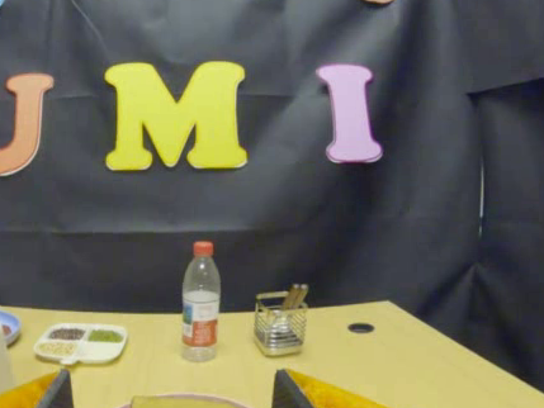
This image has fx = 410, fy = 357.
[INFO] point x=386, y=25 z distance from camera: 43 inches
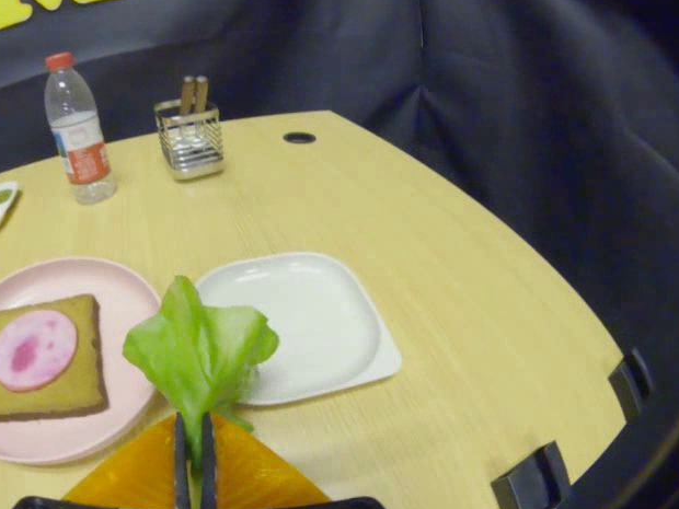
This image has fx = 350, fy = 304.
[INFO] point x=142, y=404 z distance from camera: 7 inches
